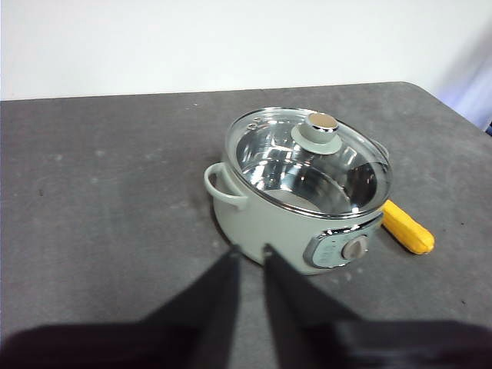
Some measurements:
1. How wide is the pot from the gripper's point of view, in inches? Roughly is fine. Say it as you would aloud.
Nine inches.
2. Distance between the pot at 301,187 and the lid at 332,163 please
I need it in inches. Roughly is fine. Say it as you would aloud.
Three inches.
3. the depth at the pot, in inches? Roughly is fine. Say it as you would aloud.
Twenty-four inches.
